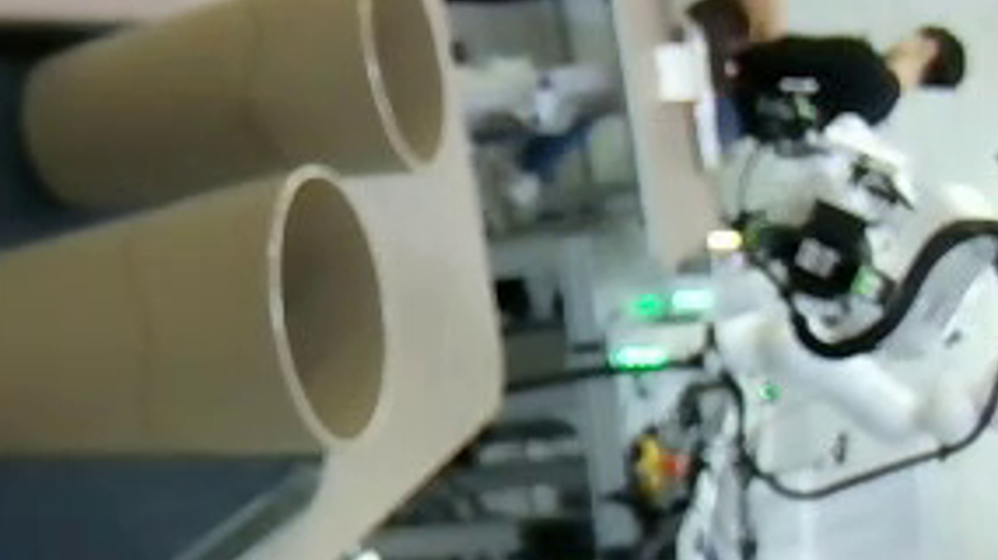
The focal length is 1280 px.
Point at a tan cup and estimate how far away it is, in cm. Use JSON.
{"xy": [320, 64], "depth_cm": 43.5}
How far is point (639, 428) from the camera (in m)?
2.23
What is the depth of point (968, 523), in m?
4.35
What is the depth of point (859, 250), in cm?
108.5
